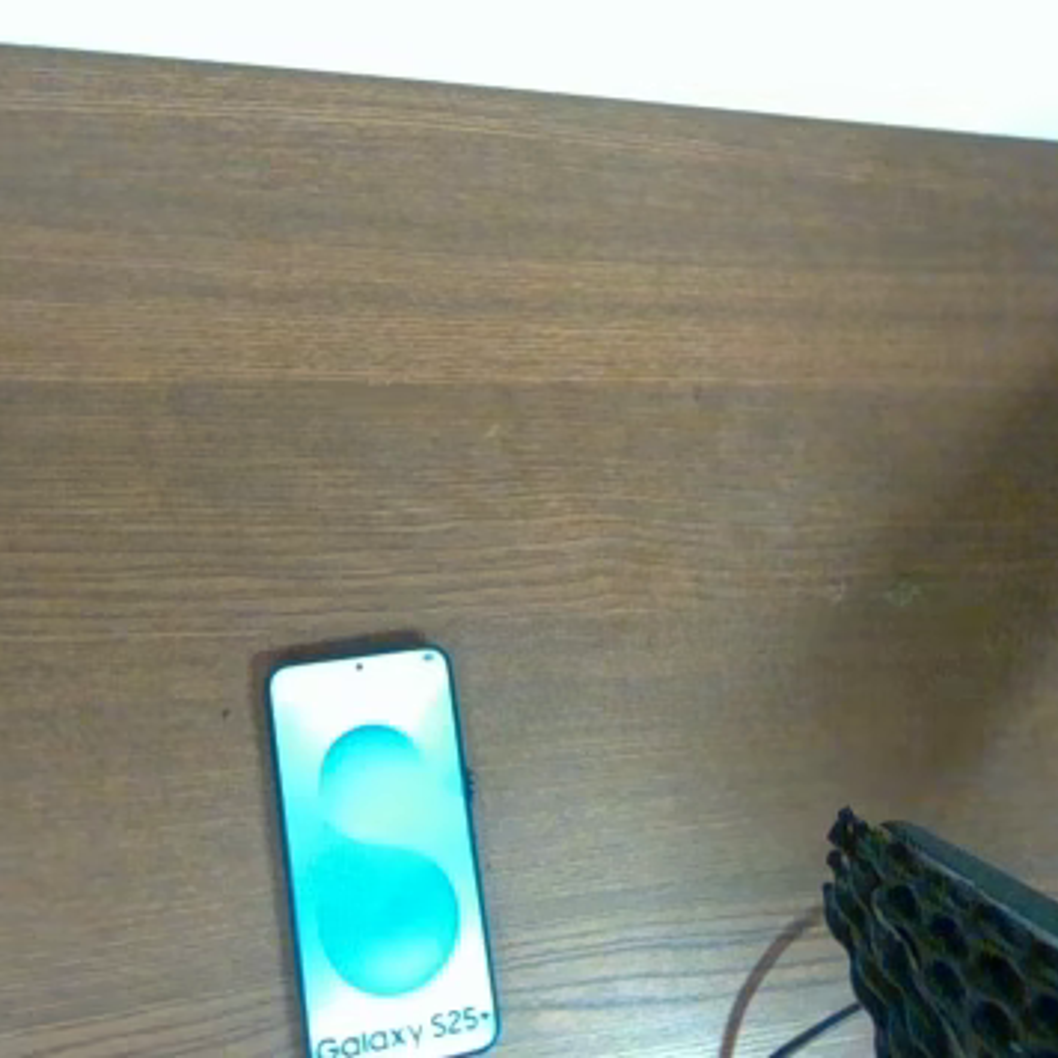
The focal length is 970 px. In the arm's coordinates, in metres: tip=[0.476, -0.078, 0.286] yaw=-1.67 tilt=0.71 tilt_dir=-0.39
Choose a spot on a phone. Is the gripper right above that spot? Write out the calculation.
Phone: at (364, 714)
Where the gripper would land: (232, 770)
Error right in the picture ≈ 0.050 m
Error up in the picture ≈ 0.022 m
Picture right, in the arm's axes = (cos(yaw), sin(yaw)) = (cos(-1.67), sin(-1.67)) = (-0.099, -0.995)
Picture up, in the arm's axes = (-sin(yaw), cos(yaw)) = (0.995, -0.099)
Move = error right × picture right + error up × picture up = 0.050 × (-0.099, -0.995) + 0.022 × (0.995, -0.099) = (0.017, -0.052) m
New position = tip + move = (0.476, -0.078) + (0.017, -0.052) = (0.493, -0.130) m
Length of the move = √(0.017² + (-0.052)²) = 0.055 m
Lined up (within 0.02 m)? 0.055 ≥ 0.02, so no
